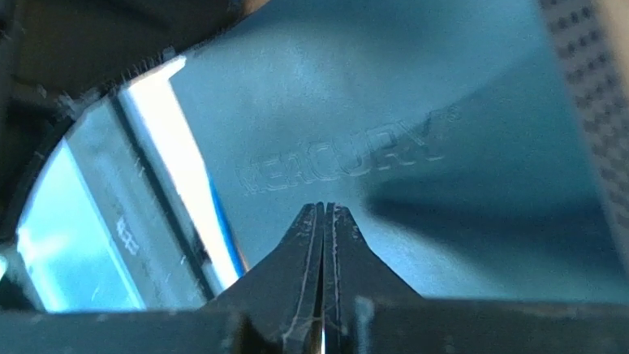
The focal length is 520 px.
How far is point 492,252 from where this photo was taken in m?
0.113

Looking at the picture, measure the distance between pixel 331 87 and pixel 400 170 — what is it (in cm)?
2.8

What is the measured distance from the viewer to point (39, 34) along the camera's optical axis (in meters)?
0.138

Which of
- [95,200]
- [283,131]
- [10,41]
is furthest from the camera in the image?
[95,200]

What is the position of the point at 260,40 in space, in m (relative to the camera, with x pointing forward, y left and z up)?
(0.146, 0.015, 0.039)

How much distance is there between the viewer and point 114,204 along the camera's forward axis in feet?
1.297

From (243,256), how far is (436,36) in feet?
0.459

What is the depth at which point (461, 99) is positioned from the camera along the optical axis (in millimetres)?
104

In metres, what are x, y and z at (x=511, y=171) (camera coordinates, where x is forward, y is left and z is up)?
(0.103, -0.039, 0.001)

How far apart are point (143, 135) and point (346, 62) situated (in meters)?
0.242

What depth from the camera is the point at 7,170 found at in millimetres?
127

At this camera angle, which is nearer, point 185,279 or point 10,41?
point 10,41

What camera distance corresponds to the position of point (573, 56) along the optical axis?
9.5 centimetres

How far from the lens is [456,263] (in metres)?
0.122

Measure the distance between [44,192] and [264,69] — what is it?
0.475m

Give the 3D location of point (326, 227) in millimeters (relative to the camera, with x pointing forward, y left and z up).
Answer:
(122, -3, -12)

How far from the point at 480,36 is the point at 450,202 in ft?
0.124

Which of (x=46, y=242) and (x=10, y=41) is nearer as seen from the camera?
(x=10, y=41)

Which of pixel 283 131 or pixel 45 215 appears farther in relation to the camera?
pixel 45 215

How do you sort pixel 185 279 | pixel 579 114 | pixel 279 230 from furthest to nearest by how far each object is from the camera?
pixel 185 279 > pixel 279 230 > pixel 579 114

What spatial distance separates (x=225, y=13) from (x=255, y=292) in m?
0.135

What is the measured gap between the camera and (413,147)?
118 millimetres

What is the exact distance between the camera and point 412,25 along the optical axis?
0.105 metres
